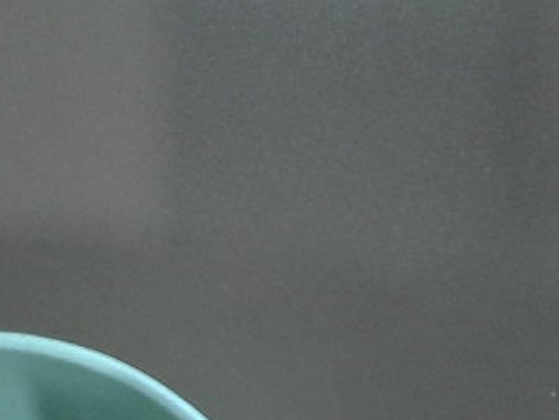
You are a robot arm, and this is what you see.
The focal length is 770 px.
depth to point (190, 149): 20 cm
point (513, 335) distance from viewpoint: 19 cm
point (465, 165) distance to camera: 20 cm
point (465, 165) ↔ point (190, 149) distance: 7 cm
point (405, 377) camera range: 19 cm
